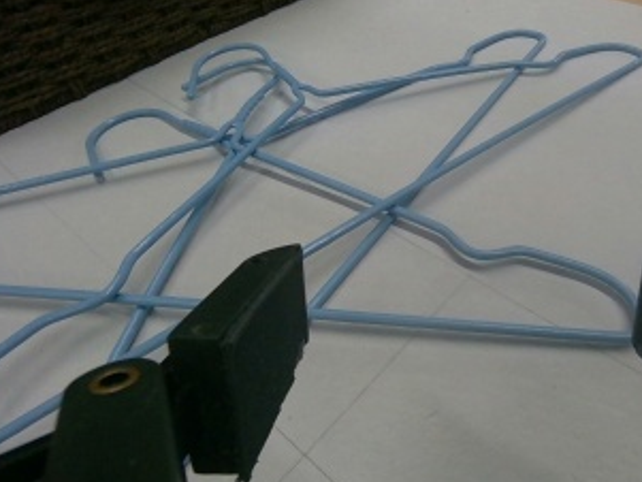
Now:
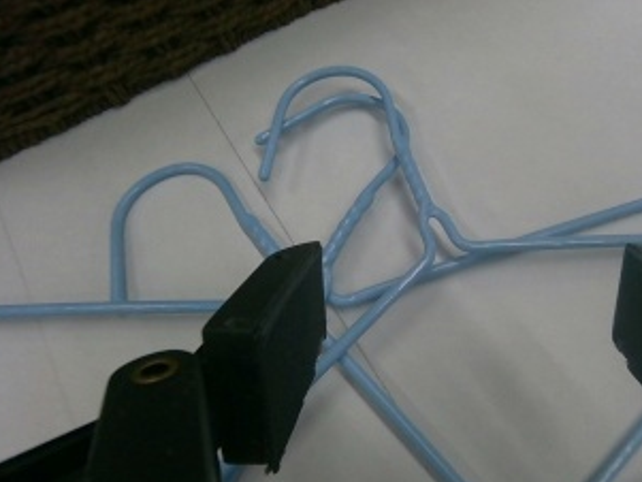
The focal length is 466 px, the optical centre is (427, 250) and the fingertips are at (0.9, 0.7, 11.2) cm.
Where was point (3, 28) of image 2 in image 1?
[4, 36]
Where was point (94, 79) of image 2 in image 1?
[62, 75]
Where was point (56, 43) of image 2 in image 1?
[38, 48]
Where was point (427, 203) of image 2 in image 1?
[296, 83]
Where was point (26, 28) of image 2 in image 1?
[19, 37]
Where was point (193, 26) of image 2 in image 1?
[128, 42]
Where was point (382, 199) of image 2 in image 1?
[270, 99]
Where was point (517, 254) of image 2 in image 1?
[360, 104]
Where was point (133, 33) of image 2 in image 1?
[88, 44]
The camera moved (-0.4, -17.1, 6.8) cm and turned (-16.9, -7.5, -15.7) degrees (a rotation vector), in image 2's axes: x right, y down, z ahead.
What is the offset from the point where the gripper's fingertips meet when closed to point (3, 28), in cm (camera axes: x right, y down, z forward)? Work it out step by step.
Match in image 1: (4, 36)
Lens distortion: small
Corrected for the turn = (4, 36) rotated by (16.9, 7.5, 15.7) degrees = (119, -248)
Parallax in y = -248 − 28 = -276 px
Pixels from centre = -248 − 250 = -498 px
Depth = (focal length × move down − pixels from centre × move ahead) / parallax = (466 × (-17.1) − (-498) × 6.8) / (-276) = (-7968.6 − (-3386.4)) / (-276) = -4582.2 / (-276) = 16.6 cm
Right of the camera = (x − centre x) × depth / focal length = (3 − 427) × 16.6 / 466 = -15.1 cm
Down from the camera = (y − centre y) × depth / focal length = (28 − 250) × 16.6 / 466 = -7.9 cm
Offset = (right, down, depth) − fingertips = (-15.1, -7.9, 16.6) − (0.9, 0.7, 11.2) = (-16.0, -8.6, 5.4) cm
Is that point where the fingertips would close? no
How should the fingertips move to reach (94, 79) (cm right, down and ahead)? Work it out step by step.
Match in image 1: (62, 75)
Lens distortion: small
Corrected for the turn = (62, 75) rotated by (16.9, 7.5, 15.7) degrees = (175, -182)
Parallax in y = -182 − 79 = -261 px
Pixels from centre = -182 − 250 = -432 px
Depth = (focal length × move down − pixels from centre × move ahead) / parallax = (466 × (-17.1) − (-432) × 6.8) / (-261) = (-7968.6 − (-2937.6)) / (-261) = -5031 / (-261) = 19.3 cm
Right of the camera ≈ -14.0 cm
Down from the camera ≈ -7.2 cm
Offset = (right, down, depth) − fingertips = (-14.0, -7.2, 19.3) − (0.9, 0.7, 11.2) = (-14.9, -7.9, 8.1) cm
Is that point where the fingertips would close? no
